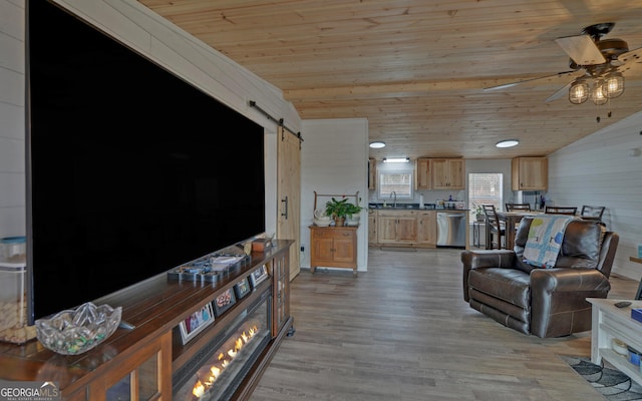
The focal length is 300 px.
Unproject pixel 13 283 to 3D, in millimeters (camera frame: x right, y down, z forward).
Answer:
(-901, 243, 886)

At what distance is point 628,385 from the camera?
6.48 ft

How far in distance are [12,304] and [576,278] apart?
3455 millimetres

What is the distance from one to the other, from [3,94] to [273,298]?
1.92 meters

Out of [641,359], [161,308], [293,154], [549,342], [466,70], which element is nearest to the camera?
[161,308]

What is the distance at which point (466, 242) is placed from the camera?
6711 millimetres

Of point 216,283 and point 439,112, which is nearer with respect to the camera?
point 216,283

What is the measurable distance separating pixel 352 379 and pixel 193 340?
119 cm

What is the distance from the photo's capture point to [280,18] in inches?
90.4

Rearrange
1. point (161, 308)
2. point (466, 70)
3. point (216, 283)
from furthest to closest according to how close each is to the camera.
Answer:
point (466, 70) > point (216, 283) > point (161, 308)

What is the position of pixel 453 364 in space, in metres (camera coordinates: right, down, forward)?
(0.98, 1.21, 2.23)

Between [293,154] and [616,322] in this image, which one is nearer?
[616,322]

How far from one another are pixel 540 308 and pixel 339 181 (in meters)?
3.10

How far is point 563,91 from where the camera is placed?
113 inches

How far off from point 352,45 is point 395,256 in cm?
434

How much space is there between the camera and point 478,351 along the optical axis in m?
2.41

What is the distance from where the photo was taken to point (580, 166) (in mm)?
5594

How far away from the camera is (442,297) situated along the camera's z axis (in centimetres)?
365

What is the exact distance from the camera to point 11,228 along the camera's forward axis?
44.2 inches

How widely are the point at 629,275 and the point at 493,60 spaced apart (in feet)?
12.9

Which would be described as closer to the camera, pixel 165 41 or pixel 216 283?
pixel 216 283

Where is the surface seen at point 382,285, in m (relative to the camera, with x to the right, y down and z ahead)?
(0.85, 1.16, 4.14)

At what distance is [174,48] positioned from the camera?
6.95 ft
